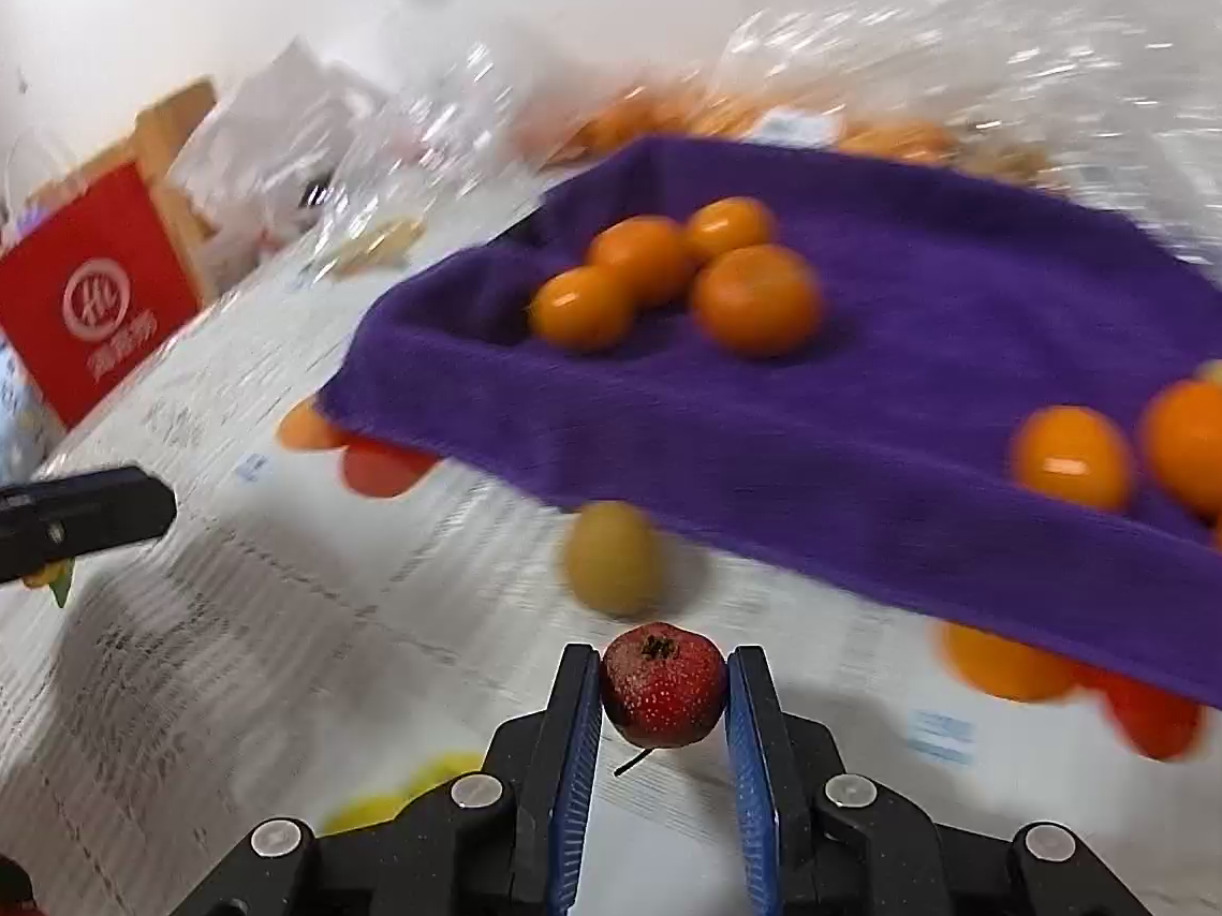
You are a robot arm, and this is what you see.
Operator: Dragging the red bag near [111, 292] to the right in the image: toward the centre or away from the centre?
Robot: Toward the centre.
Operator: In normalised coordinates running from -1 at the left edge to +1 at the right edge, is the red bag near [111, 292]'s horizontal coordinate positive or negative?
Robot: Negative.
